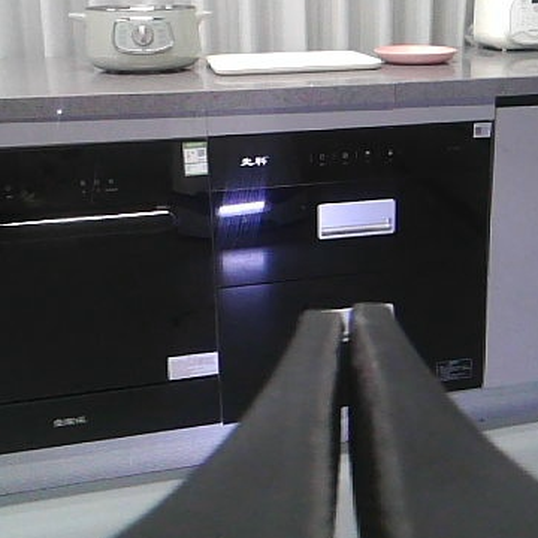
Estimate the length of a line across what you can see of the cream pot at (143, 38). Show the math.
Physical size ≈ 23.7 cm
Endpoints: (85, 38), (198, 38)
Apparent size = 198 − 85 = 113 px
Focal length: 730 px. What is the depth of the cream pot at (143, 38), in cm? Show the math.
Depth = focal length × physical size ÷ apparent size = 730 × 23.7 ÷ 113 = 153.1 cm
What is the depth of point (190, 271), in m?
1.433
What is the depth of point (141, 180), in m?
1.357
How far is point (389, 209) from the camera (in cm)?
151.2
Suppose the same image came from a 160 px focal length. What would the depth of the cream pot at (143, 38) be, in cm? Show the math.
Depth = focal length × physical size ÷ apparent size = 160 × 23.7 ÷ 113 = 33.6 cm
